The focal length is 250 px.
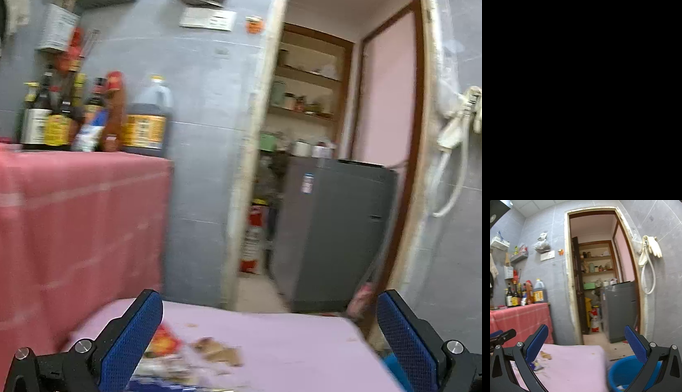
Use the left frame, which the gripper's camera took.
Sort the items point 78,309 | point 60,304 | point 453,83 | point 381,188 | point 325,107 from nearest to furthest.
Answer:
point 60,304
point 78,309
point 453,83
point 381,188
point 325,107

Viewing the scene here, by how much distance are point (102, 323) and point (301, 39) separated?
2.38 meters

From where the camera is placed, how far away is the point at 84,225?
0.924ft

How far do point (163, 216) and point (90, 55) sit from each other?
0.66 meters

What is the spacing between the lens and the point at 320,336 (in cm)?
36.0

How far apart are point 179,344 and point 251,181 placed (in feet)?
1.97

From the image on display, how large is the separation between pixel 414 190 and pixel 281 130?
136.0 centimetres

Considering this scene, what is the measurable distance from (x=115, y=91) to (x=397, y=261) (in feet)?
3.91

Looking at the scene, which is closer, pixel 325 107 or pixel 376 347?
pixel 376 347

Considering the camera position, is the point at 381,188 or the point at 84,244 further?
the point at 381,188

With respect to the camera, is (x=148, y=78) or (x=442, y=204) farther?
(x=442, y=204)

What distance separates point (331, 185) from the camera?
116.5 cm

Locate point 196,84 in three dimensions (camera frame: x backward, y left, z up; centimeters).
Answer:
(-73.4, 14.4, 35.1)

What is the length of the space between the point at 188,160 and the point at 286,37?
6.042 feet

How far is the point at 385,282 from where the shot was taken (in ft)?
3.08

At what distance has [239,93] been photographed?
2.460ft

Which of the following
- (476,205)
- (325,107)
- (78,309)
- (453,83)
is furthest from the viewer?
(325,107)

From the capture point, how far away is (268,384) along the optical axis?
24.8 cm

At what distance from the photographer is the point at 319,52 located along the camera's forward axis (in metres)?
2.01

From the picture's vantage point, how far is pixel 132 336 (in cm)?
7.7

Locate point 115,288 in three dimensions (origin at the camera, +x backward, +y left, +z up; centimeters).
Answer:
(-41.6, 24.3, -16.9)

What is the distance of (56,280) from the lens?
22.8cm

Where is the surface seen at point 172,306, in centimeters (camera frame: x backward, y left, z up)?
(-40.1, 12.4, -18.8)
